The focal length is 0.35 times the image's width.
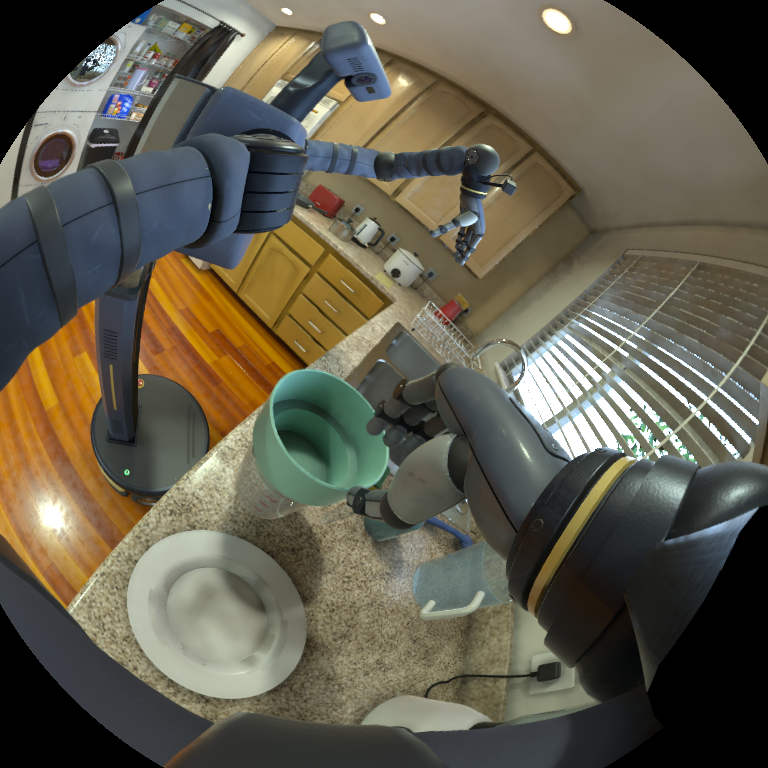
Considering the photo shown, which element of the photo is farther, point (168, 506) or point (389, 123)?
point (389, 123)

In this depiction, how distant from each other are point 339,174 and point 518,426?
8.147ft

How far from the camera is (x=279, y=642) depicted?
0.20 m

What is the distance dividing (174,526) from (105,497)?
992mm

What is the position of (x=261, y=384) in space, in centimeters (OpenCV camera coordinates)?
(-79.6, 0.3, 161.1)

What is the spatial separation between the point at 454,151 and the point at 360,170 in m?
0.27

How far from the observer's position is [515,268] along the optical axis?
1784mm

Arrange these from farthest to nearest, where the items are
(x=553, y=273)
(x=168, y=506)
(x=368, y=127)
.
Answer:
(x=553, y=273) → (x=368, y=127) → (x=168, y=506)

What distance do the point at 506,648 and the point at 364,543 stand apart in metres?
0.37

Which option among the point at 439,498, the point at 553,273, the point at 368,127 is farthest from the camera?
the point at 553,273

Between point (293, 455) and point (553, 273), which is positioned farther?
point (553, 273)

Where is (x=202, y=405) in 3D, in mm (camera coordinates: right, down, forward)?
(-985, 117, 1214)

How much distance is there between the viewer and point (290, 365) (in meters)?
1.91

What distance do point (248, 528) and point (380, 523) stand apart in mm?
212

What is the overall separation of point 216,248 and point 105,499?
3.737 ft

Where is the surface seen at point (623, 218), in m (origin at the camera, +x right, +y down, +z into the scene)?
(1.487, -1.028, 0.940)

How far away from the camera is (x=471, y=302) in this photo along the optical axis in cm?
200.2

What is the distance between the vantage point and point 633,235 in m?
0.89

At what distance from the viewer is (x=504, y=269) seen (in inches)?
71.37

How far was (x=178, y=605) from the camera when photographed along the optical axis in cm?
15.9

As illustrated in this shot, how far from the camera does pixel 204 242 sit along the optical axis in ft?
0.56

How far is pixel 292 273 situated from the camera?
5.359 feet

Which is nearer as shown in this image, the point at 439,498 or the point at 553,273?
the point at 439,498
